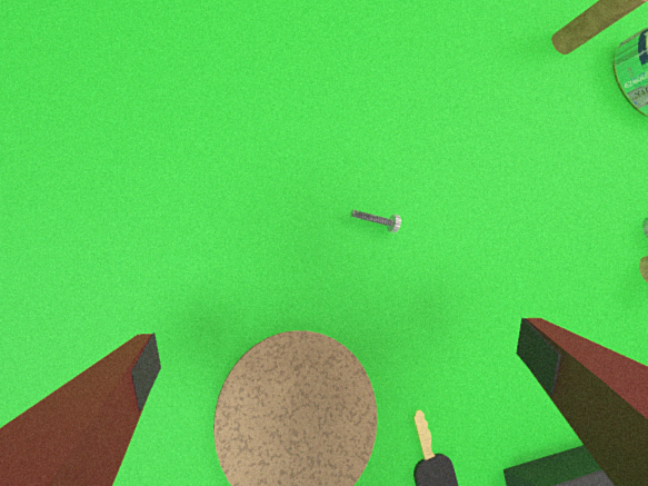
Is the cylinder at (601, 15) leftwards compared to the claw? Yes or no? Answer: no
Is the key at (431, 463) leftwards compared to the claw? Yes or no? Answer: no
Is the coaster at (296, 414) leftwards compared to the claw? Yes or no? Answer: yes
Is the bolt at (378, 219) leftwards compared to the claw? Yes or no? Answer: no
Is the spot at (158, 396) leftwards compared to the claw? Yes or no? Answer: yes
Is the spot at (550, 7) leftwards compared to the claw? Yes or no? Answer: no
